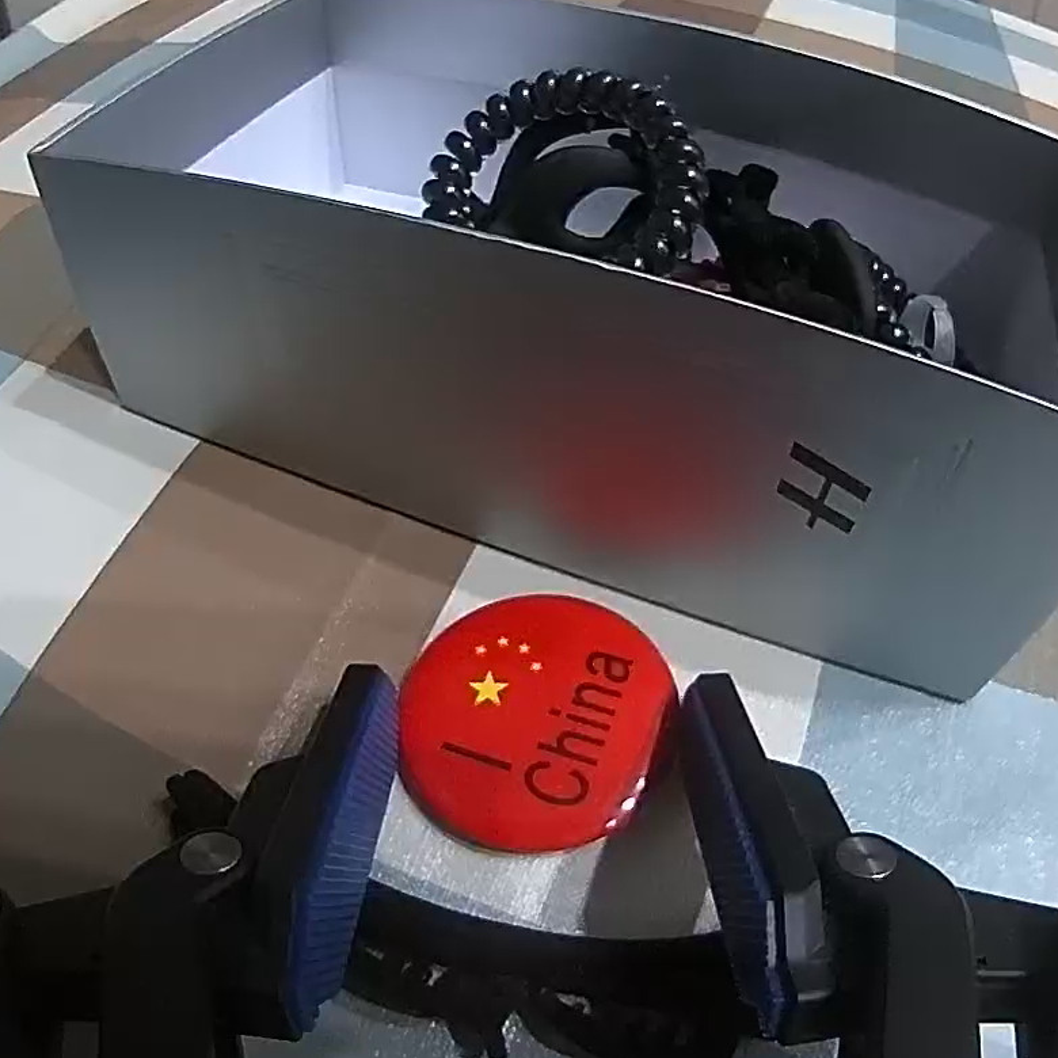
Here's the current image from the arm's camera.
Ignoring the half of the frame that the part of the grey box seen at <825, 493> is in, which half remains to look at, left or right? left
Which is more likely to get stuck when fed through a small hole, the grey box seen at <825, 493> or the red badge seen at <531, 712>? the grey box
